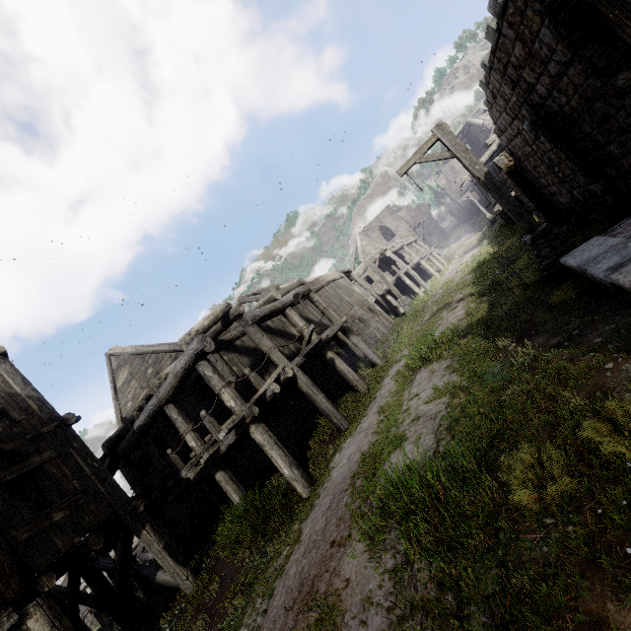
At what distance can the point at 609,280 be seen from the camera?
447 centimetres

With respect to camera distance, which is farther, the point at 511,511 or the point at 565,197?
the point at 565,197

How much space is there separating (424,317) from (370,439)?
8.78 m

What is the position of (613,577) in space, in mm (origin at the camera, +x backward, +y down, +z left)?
(-2383, 1977, -2253)

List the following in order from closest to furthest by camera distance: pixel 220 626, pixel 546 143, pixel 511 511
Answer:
pixel 511 511, pixel 220 626, pixel 546 143

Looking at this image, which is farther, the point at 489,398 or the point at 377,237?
the point at 377,237

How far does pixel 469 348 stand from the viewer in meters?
6.95

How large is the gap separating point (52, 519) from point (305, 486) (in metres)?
5.55

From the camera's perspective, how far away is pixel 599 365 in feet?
13.8

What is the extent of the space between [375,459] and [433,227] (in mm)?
69399

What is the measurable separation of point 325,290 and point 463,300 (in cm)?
991

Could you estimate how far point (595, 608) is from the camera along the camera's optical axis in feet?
7.60

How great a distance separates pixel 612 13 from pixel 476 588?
811 cm

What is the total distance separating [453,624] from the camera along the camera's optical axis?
2779 mm

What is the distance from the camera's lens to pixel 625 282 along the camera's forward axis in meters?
3.89

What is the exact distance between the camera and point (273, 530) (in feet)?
23.7

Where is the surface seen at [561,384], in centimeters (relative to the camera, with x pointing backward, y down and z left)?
(-445, 97, -347)

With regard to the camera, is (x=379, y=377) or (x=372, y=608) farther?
(x=379, y=377)

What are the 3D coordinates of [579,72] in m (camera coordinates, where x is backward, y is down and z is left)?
(-5.91, -4.55, -4.94)

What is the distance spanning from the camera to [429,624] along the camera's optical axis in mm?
2900

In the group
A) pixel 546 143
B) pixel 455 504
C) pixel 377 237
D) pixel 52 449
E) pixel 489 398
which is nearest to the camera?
pixel 455 504

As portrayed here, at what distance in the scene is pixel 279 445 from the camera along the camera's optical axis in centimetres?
801

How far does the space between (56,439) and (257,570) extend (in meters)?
5.90
